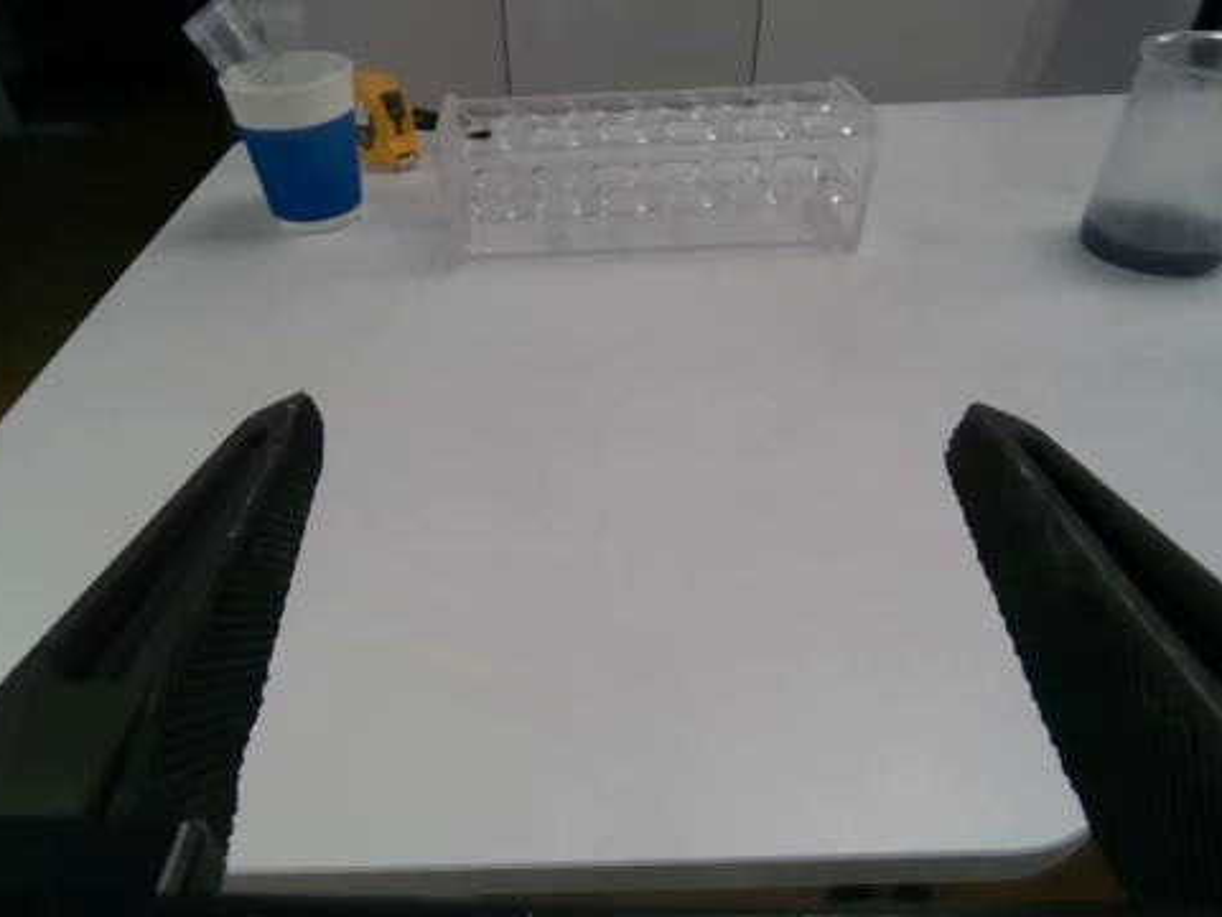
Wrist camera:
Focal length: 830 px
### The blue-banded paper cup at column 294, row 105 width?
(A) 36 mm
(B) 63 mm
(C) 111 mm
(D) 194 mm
(B) 63 mm

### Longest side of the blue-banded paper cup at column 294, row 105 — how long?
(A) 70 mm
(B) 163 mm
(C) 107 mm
(C) 107 mm

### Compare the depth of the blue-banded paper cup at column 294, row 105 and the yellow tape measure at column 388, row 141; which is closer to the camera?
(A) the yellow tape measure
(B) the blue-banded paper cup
(B) the blue-banded paper cup

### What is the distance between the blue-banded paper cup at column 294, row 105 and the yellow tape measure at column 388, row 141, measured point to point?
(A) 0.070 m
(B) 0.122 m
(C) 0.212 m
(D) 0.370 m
(B) 0.122 m

